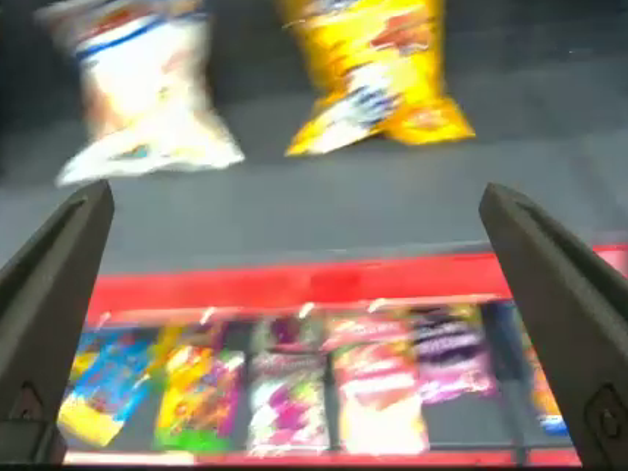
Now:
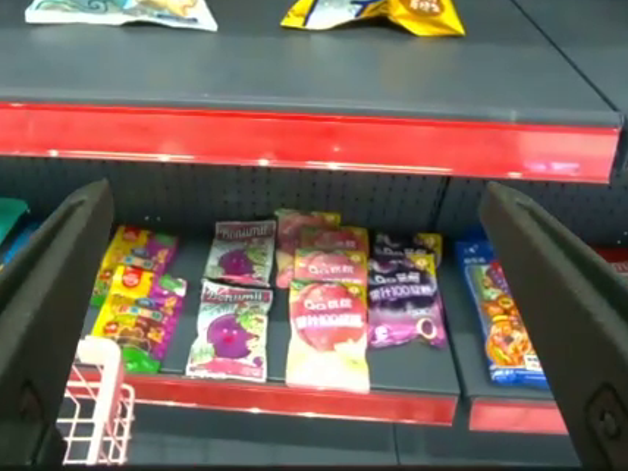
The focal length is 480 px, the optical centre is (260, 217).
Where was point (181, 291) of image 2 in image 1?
[240, 363]
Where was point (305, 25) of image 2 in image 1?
[316, 150]
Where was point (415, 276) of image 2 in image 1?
[460, 325]
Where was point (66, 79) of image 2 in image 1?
[118, 250]
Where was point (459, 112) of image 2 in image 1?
[470, 247]
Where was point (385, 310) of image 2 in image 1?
[434, 364]
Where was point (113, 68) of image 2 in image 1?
[155, 228]
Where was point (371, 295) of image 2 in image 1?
[420, 350]
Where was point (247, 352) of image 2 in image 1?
[307, 422]
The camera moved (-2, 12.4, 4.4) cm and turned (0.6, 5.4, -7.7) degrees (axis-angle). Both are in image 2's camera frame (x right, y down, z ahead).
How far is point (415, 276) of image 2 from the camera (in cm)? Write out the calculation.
In image 1: (460, 325)
Lens distortion: small
With the camera's turn undone = (460, 325) rotated by (-0.6, -5.4, 7.7) degrees = (393, 349)
Parallax in y = 349 − 276 = 73 px
Pixels from centre = 349 − 217 = 132 px
Depth = (focal length × move down − pixels from centre × move ahead) ÷ parallax = (480 × 12.4 − 132 × 4.4) ÷ 73 = (5952 − 580.8) ÷ 73 = 5371.2 ÷ 73 = 73.6 cm
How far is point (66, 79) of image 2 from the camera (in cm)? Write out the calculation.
In image 1: (118, 250)
Lens distortion: small
With the camera's turn undone = (118, 250) rotated by (-0.6, -5.4, 7.7) degrees = (64, 233)
Parallax in y = 233 − 79 = 154 px
Pixels from centre = 233 − 217 = 16 px
Depth = (focal length × move down − pixels from centre × move ahead) ÷ parallax = (480 × 12.4 − 16 × 4.4) ÷ 154 = (5952 − 70.4) ÷ 154 = 5881.6 ÷ 154 = 38.2 cm
